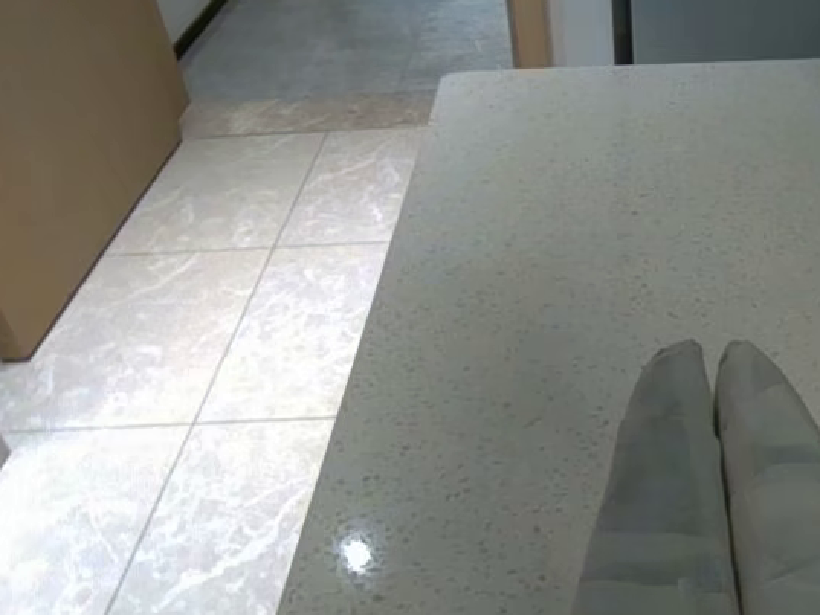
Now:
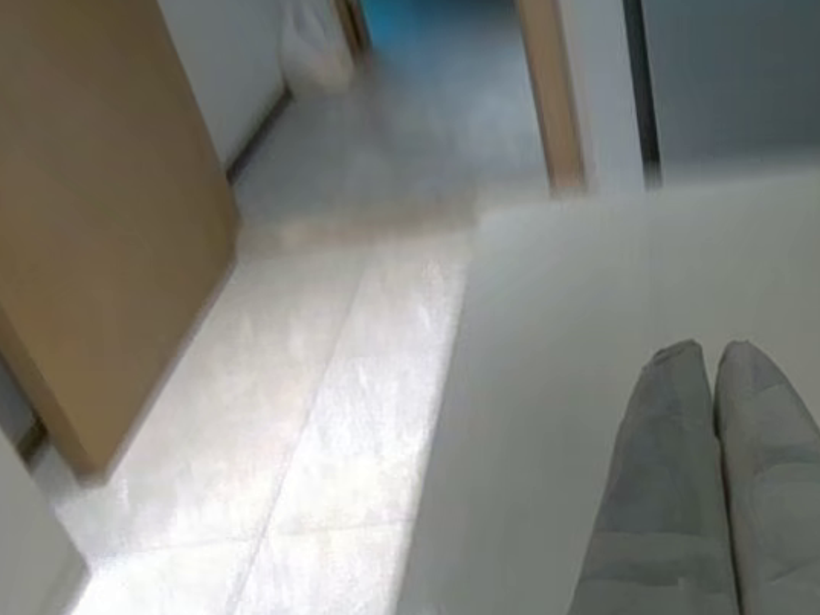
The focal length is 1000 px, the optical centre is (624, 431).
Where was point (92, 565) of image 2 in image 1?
[11, 444]
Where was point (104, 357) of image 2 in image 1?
[33, 229]
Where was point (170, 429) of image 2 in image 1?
[101, 310]
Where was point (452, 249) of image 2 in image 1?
[410, 143]
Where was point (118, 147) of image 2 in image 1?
[56, 3]
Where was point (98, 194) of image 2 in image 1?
[32, 52]
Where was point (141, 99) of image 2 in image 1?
out of view
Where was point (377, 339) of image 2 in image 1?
[326, 233]
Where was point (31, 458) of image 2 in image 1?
out of view
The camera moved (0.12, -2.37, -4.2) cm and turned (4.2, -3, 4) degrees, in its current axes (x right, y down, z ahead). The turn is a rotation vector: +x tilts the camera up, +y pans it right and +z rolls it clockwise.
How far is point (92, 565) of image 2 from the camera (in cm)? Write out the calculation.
Match in image 1: (11, 444)
Lens distortion: small
Without the rotation = (11, 444) rotated by (-4.2, 3, -4) degrees = (83, 556)
Parallax in x = 83 - 92 = -9 px, too small to triangulate
Depth ≈ 198.3 cm
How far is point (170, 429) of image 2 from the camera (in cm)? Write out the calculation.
Match in image 1: (101, 310)
Lens distortion: small
Without the rotation = (101, 310) rotated by (-4.2, 3, -4) degrees = (164, 420)
Parallax in y = 420 - 429 = -9 px, too small to triangulate
Depth ≈ 235.7 cm
